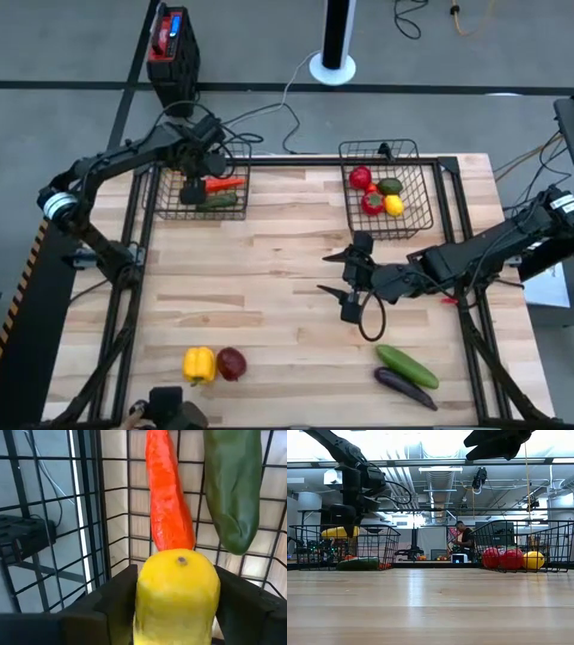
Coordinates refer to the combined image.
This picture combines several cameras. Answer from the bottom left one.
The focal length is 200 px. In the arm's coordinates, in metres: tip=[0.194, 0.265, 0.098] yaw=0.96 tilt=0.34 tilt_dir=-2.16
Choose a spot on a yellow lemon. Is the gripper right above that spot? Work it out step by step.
Yellow lemon: pixel (177, 594)
Spot straight below the gripper: (173, 572)
Gap right in the picture ~ 0.010 m
Gap up in the picture ~ 0.010 m (as if seen from straight overhead; perspective puts the point's pixel below the landing spot)
Picture right, in the arm's axes = (cos(yaw), sin(yaw)) = (cos(0.96), sin(0.96)) = (0.574, 0.819)
Picture up, in the arm's axes = (-sin(yaw), cos(yaw)) = (-0.819, 0.574)
Move = gap right * picture right + gap up * picture up = 0.010 * (0.574, 0.819) + 0.010 * (-0.819, 0.574) = (-0.002, 0.014) m
Goal = tip + move = (0.194, 0.265) + (-0.002, 0.014) = (0.192, 0.279) m
Distance to move = sqrt((-0.002)**2 + 0.014**2) = 0.014 m
Lined up (within 0.02 m)? 0.014 < 0.02, so yes
